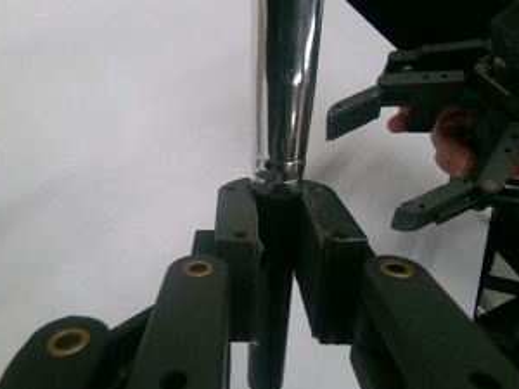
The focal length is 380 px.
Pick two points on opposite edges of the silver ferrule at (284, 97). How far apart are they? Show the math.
True size ≈ 1.3 cm
Endpoints: (255, 97), (312, 97)
Size in the image = 312 - 255 = 57 px
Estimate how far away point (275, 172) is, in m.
0.095
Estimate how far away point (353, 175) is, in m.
0.316
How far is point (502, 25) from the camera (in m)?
0.197
